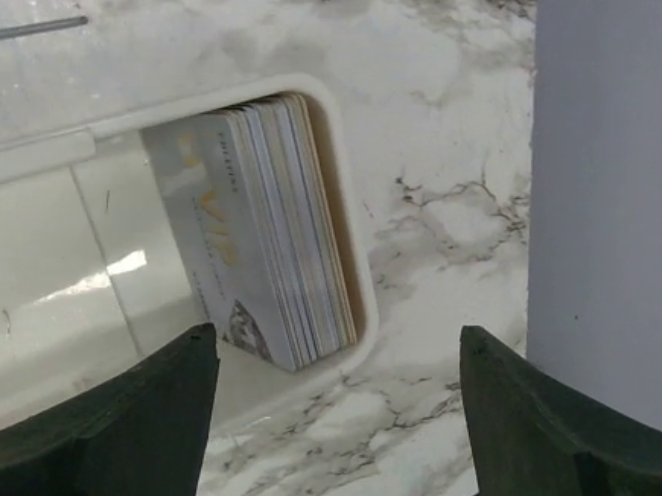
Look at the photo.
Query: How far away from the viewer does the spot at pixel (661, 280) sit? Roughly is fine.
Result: approx. 30 centimetres
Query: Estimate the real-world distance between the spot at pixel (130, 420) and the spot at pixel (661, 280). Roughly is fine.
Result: approx. 29 centimetres
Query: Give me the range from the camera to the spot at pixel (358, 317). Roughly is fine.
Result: approx. 20 centimetres
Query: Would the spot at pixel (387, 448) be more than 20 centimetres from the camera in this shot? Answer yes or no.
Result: yes
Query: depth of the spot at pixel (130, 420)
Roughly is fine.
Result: approx. 9 centimetres
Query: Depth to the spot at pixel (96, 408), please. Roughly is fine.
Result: approx. 9 centimetres
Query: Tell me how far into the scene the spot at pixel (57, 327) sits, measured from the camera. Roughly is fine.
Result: approx. 21 centimetres
